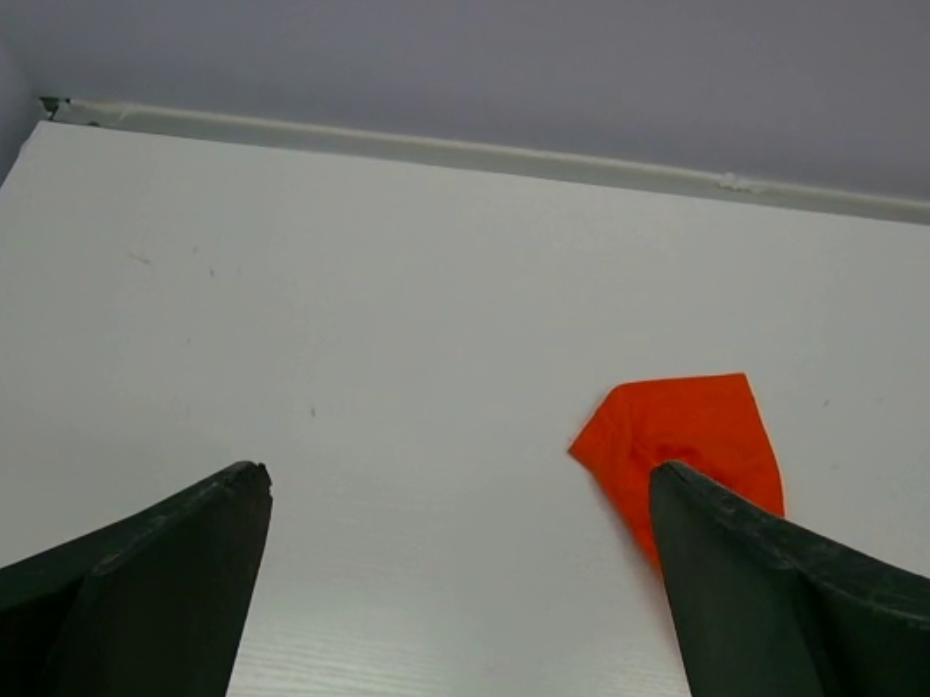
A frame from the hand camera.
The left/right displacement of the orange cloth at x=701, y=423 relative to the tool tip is 155 mm right.
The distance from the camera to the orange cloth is 472 mm.
